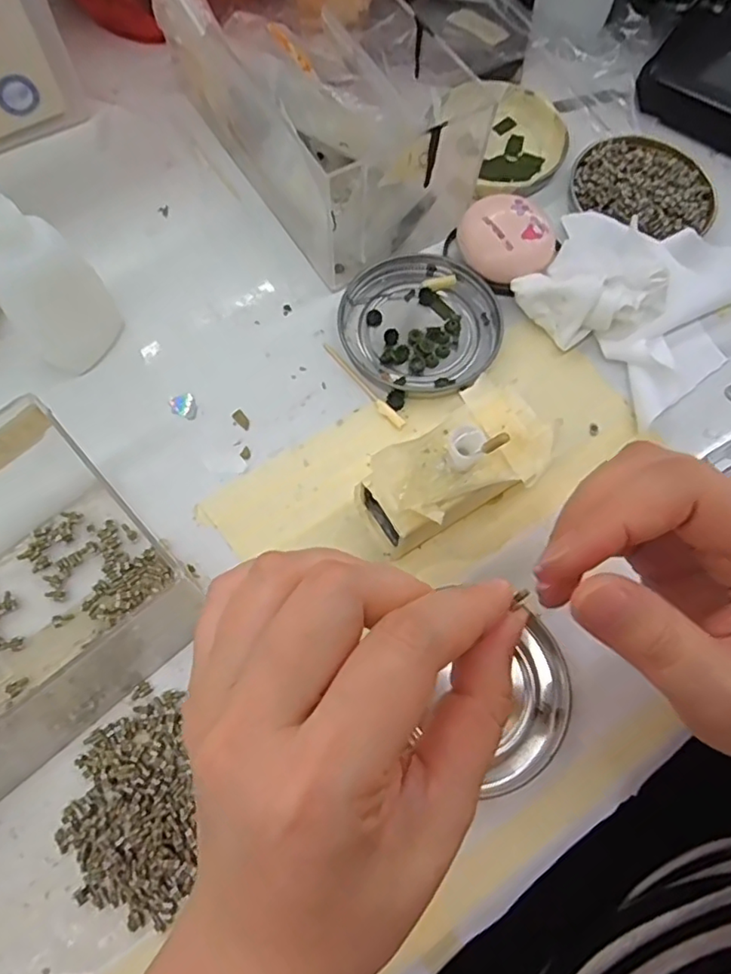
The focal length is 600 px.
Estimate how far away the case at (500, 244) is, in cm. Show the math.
Opposite edges: (456, 239), (556, 239)
Physical span ~ 5.1 cm
Span in pixels = 556 - 456 = 100 px
Depth = focal length * physical span / span in pixels = 600 * 5.1 / 100 = 30.6 cm
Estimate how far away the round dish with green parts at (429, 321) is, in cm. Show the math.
Opposite edges: (337, 328), (502, 328)
Physical span ~ 8.3 cm
Span in pixels = 502 - 337 = 165 px
Depth = focal length * physical span / span in pixels = 600 * 8.3 / 165 = 30.2 cm
